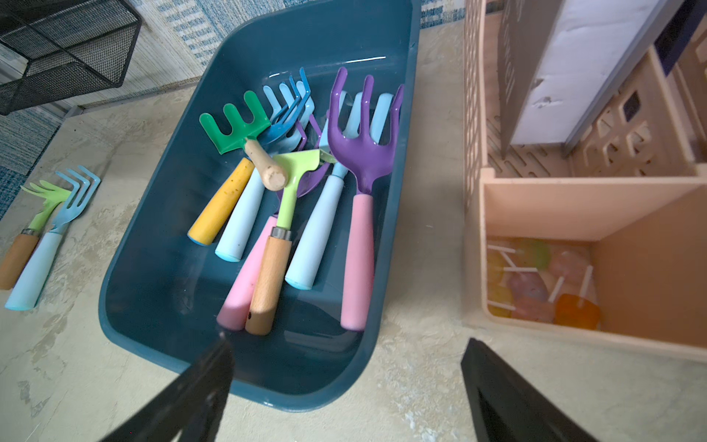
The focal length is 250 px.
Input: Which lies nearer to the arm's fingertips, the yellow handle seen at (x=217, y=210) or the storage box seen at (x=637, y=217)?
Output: the storage box
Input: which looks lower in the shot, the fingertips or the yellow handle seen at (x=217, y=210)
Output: the fingertips
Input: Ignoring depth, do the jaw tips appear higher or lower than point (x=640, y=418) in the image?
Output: higher
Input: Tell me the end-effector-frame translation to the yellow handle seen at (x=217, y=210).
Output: left 0.150 m, down 0.028 m, forward 0.189 m
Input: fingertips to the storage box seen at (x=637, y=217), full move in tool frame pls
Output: right 0.152 m, up 0.030 m, forward 0.057 m
